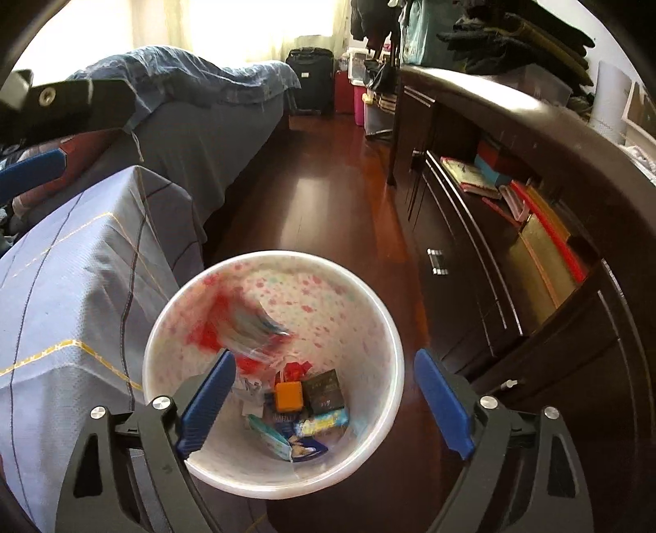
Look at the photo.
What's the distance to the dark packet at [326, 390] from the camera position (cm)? about 36.2 cm
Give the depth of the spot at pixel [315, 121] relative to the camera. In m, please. about 1.972 m
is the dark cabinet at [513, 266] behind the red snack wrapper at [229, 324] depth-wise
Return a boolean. true
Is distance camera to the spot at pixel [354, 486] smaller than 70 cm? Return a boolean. true
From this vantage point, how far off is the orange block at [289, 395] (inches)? about 13.3 in
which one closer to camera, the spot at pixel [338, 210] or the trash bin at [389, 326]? the trash bin at [389, 326]
